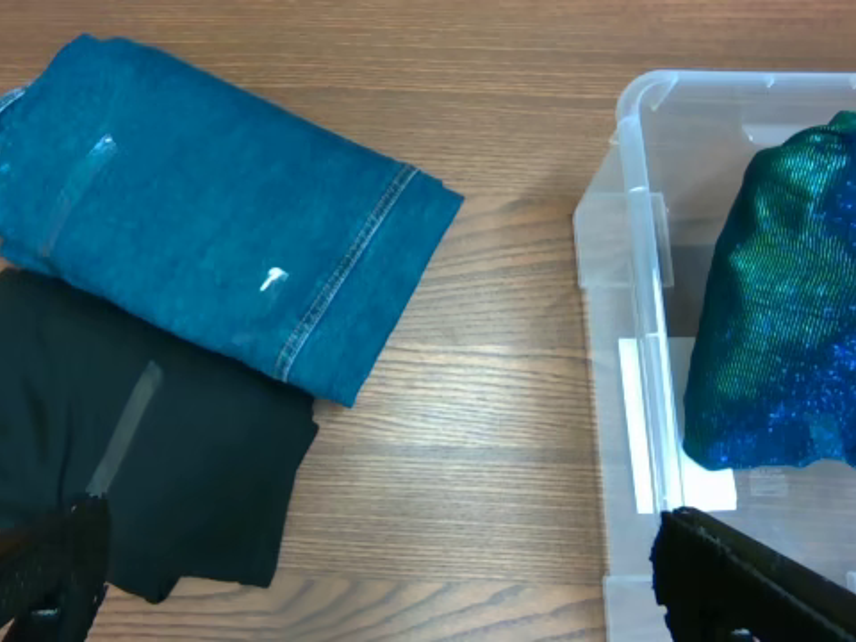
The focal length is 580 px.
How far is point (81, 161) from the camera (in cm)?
38.2
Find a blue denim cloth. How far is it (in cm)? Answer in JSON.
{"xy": [173, 195], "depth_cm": 38.6}
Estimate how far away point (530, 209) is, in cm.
45.3
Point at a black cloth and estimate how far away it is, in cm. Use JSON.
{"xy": [54, 353], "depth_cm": 37.5}
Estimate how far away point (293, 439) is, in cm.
37.7
